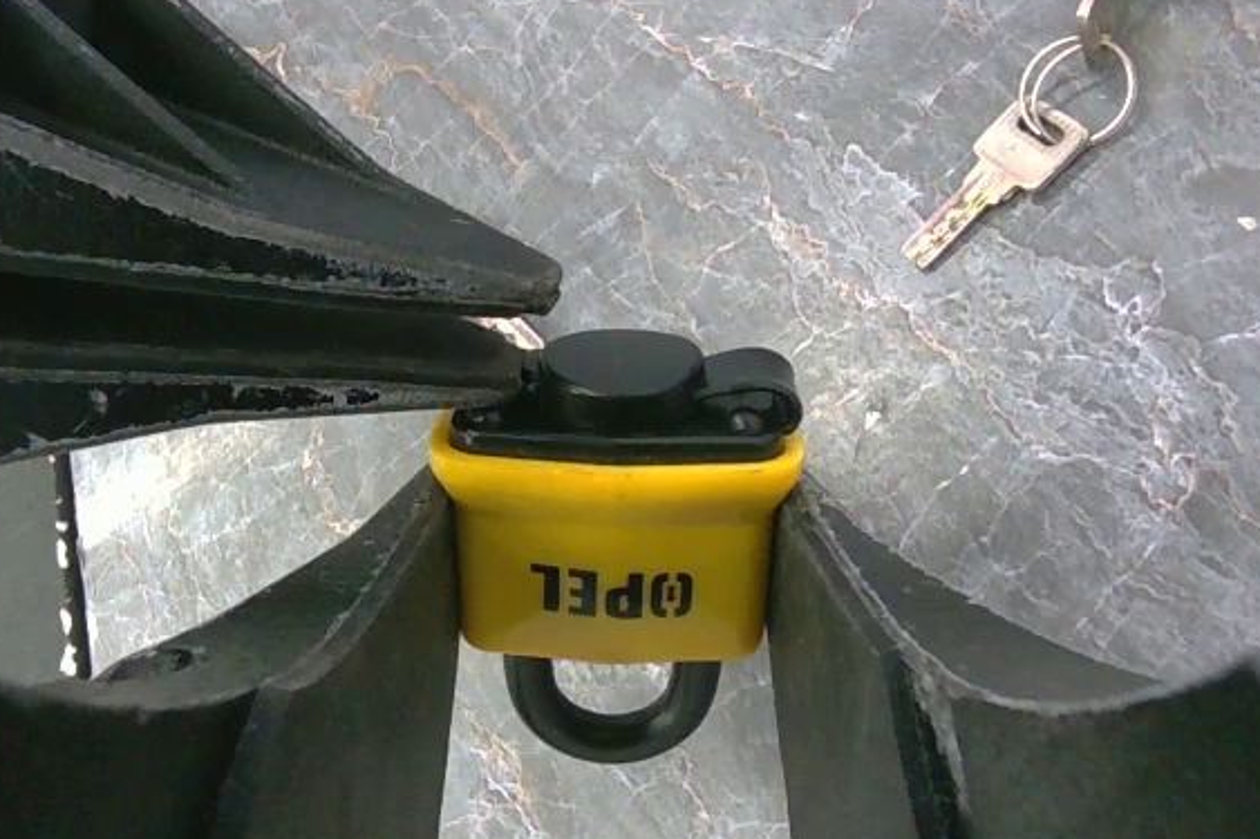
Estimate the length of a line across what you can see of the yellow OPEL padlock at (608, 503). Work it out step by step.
Physical size ≈ 6.4 cm
Endpoints: (570, 752), (635, 332)
Size in pixels = √((635 - 570)² + (752 - 332)²) = 425 px
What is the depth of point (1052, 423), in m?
0.18
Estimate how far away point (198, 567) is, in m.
0.26
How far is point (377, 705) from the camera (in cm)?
8.9
